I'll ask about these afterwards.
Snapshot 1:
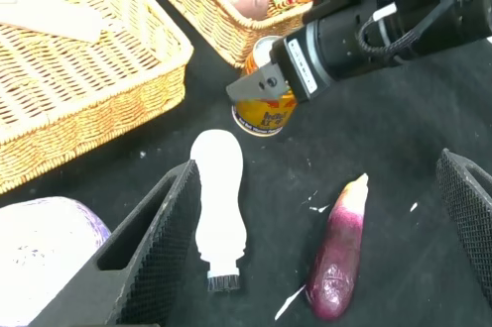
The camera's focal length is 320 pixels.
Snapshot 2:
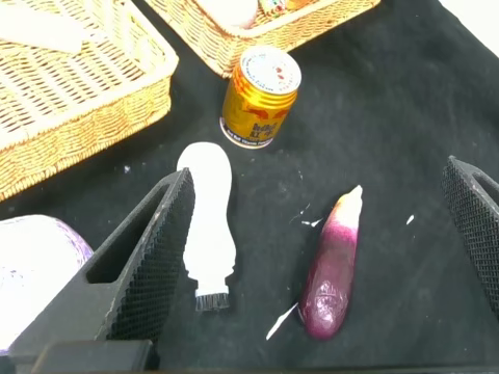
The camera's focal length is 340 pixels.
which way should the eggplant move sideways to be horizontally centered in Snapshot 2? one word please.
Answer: Left
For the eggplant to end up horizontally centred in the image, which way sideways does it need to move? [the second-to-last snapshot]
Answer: Left
